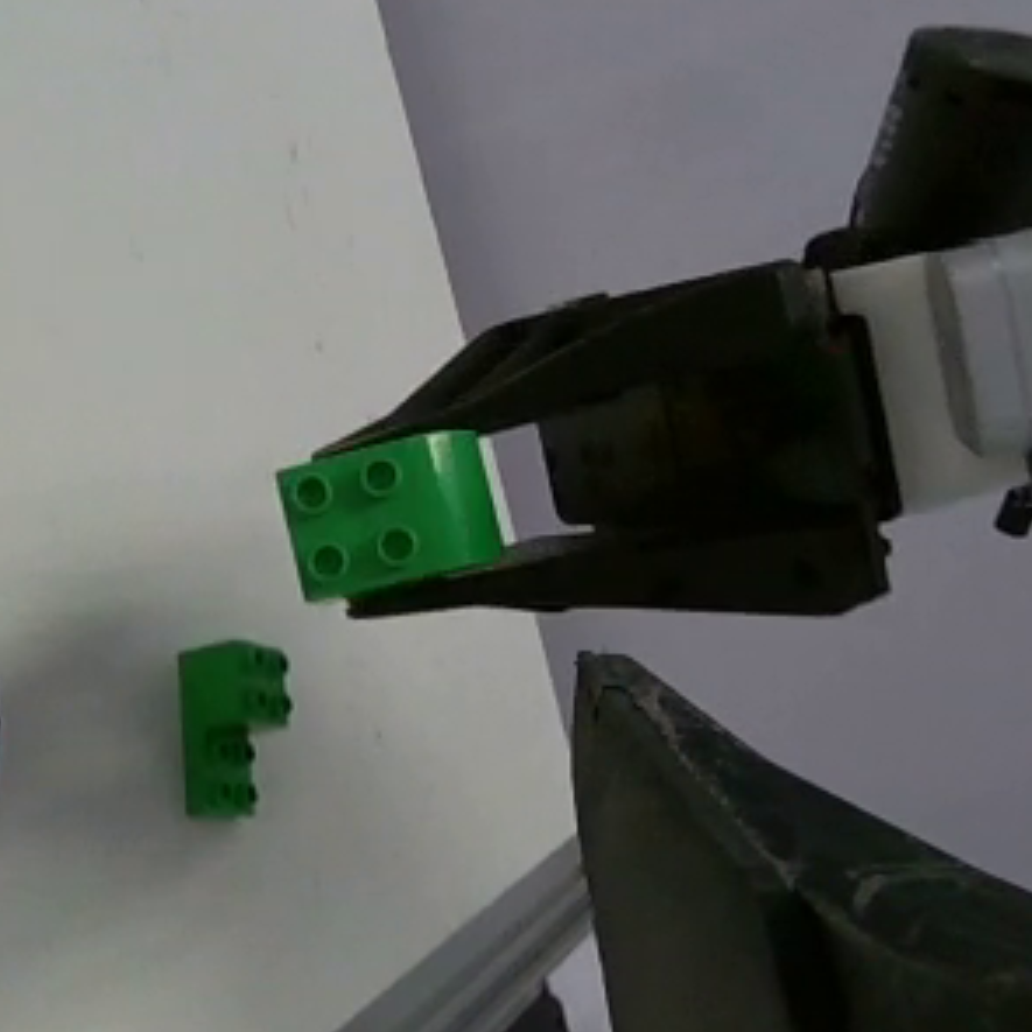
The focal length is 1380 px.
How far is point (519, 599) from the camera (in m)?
0.343
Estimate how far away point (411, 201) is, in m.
0.843
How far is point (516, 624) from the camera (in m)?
0.830
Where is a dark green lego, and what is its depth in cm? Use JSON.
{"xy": [397, 512], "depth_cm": 31.3}
